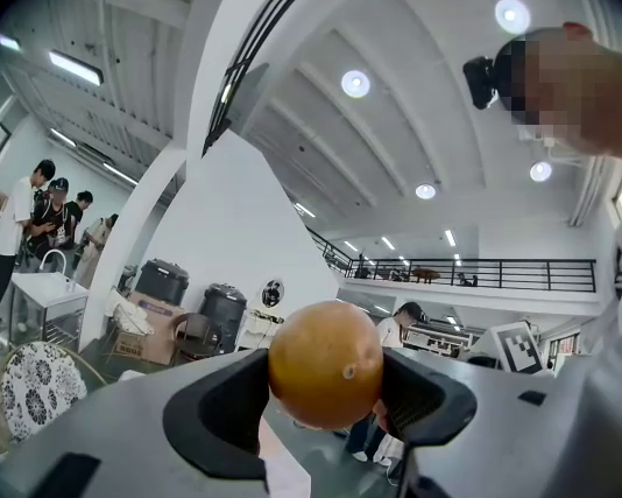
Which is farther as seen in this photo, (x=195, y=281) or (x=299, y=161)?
(x=299, y=161)

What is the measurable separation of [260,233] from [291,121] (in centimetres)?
377.1

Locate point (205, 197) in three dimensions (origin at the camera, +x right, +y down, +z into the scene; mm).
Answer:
(-1615, -809, 2481)

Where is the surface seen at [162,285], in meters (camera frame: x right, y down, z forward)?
(-1.587, 0.349, 1.548)

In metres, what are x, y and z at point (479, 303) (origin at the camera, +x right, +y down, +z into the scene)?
(3.880, 1.181, 2.947)

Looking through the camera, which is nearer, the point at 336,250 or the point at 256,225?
the point at 256,225

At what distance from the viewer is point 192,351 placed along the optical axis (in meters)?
1.293

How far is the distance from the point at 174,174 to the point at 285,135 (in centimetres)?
457.3

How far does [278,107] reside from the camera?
428.6 cm

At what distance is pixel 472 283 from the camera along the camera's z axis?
14.395 ft

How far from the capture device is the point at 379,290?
5.215 m

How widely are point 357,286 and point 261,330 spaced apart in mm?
4164

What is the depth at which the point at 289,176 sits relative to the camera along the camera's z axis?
7.008 m

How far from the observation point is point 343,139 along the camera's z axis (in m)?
4.875

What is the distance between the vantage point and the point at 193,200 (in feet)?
7.793

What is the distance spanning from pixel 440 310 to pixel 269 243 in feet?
20.849

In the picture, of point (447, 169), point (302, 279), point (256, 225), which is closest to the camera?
point (256, 225)

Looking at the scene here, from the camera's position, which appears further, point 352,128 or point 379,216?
point 379,216

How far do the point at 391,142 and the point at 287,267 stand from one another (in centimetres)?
451.1

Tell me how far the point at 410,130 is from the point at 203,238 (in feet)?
17.458

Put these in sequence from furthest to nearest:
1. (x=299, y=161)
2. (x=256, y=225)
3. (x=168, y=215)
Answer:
1. (x=299, y=161)
2. (x=256, y=225)
3. (x=168, y=215)

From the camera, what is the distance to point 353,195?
268.88 inches

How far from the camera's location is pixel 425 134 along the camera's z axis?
3.661 metres
